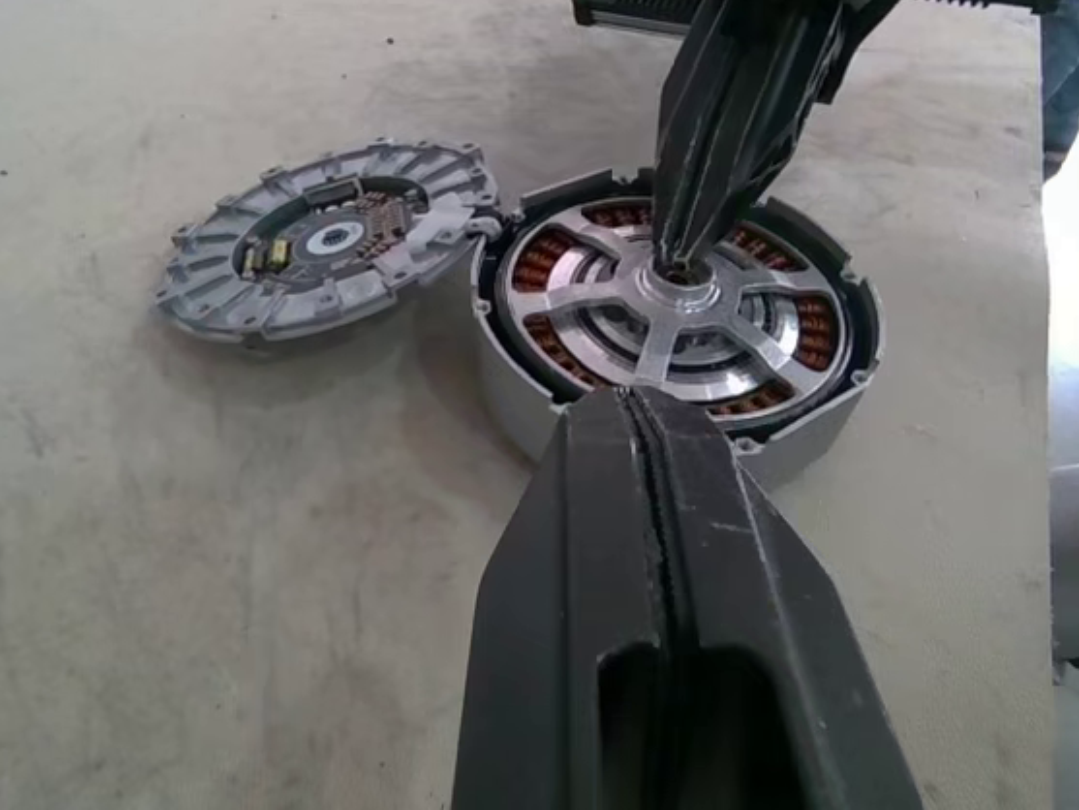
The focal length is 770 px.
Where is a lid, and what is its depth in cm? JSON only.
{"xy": [314, 249], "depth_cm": 19.6}
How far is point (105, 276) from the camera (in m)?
0.201
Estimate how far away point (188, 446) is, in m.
0.166
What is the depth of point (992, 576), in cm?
15.5
